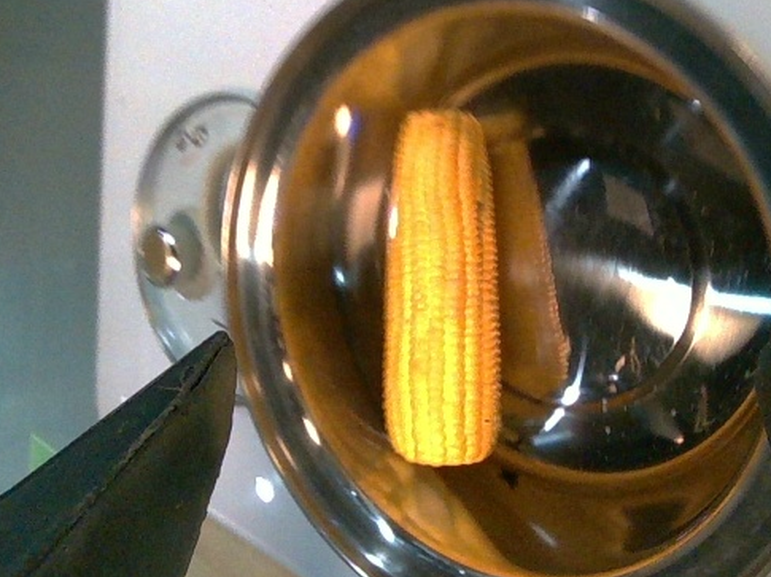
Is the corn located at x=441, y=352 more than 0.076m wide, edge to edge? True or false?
false

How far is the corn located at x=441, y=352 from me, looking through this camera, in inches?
10.5in

